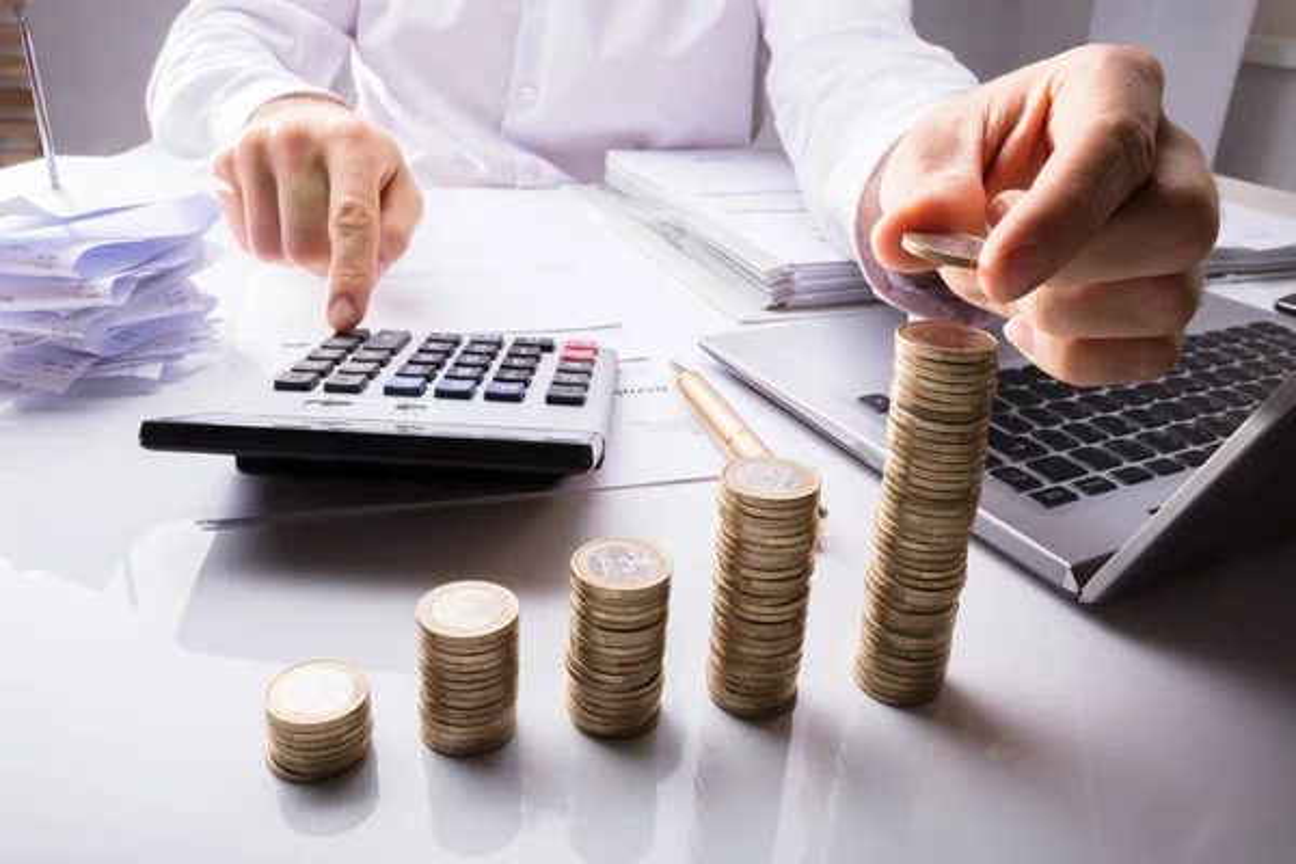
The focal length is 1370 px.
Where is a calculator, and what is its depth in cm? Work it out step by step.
Location: (417, 413)
Edge pixels: (141, 426), (608, 400)
Size in the image = √((608 - 141)² + (426 - 400)²) = 468 px
Real size ≈ 14.4 cm
Distance = focal length · real size / size in the image = 1370 · 14.4 / 468 = 42.2 cm
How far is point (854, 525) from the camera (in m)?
0.423
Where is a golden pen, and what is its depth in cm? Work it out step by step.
Location: (722, 420)
Edge pixels: (670, 363), (821, 517)
Size in the image = √((821 - 670)² + (517 - 363)²) = 216 px
Real size ≈ 7.3 cm
Distance = focal length · real size / size in the image = 1370 · 7.3 / 216 = 46.3 cm
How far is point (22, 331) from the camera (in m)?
0.492
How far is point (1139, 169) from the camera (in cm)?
39.1
